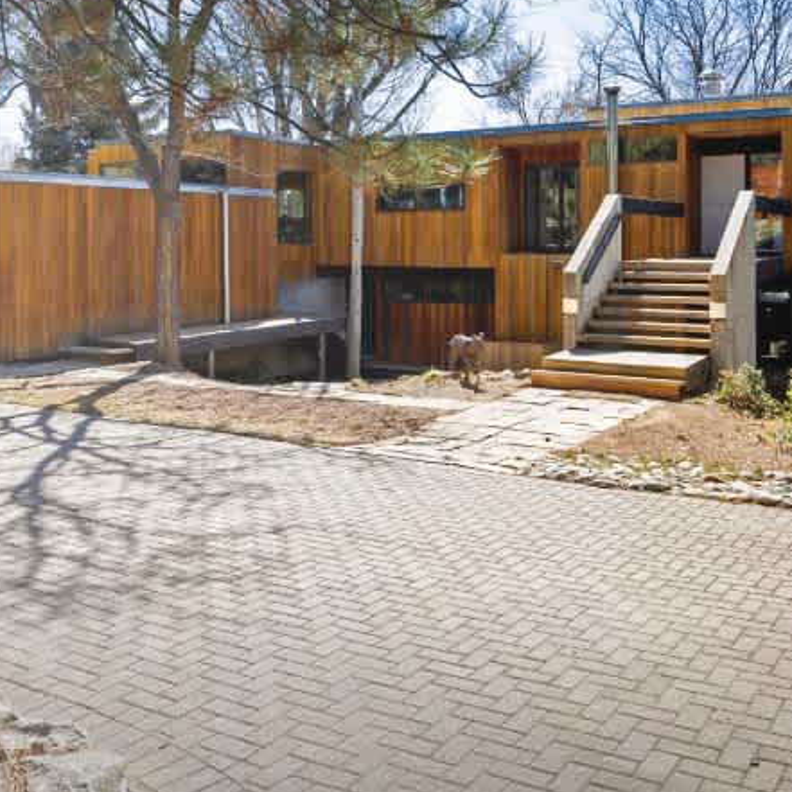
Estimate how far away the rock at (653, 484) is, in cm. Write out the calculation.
Edge pixels: (632, 482), (671, 486)
Physical size ≈ 25.9 cm
Size in the image = sqrt((671 - 632)^2 + (486 - 482)^2) = 39 px
Focal length ≈ 1030 px
Distance from the camera = focal length * physical size / size in the image = 1030 * 25.9 / 39 = 684.0 cm
